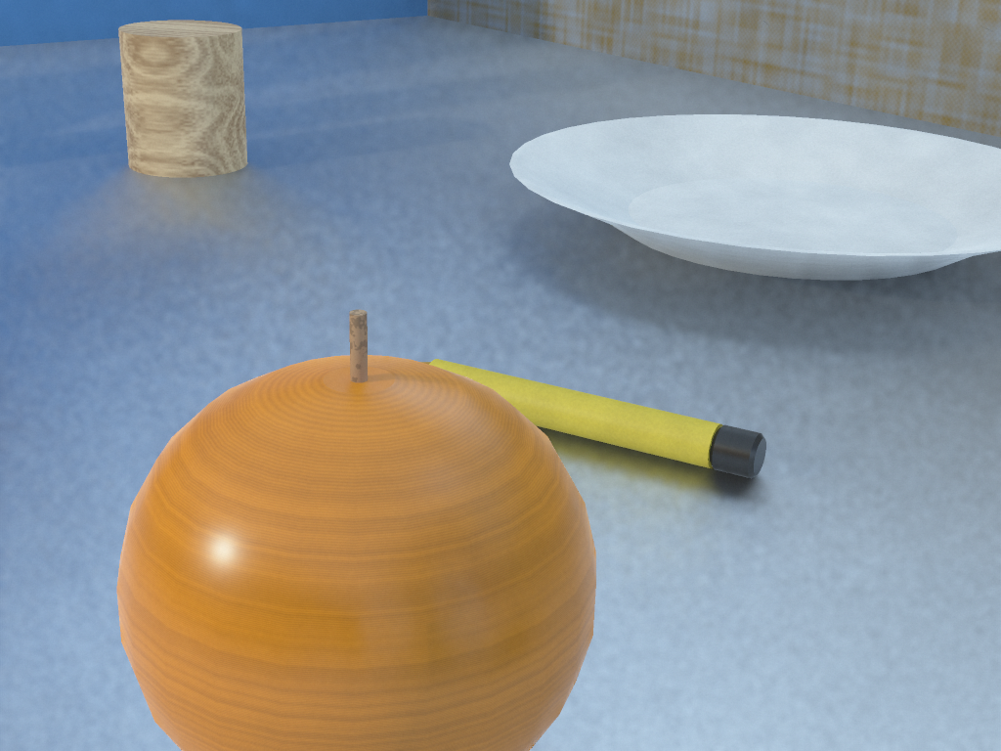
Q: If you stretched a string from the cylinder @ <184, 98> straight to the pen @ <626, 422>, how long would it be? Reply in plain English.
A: They're about 0.303m apart.
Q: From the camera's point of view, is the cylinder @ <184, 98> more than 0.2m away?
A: yep
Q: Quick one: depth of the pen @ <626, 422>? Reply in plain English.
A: Its depth is about 0.327m.
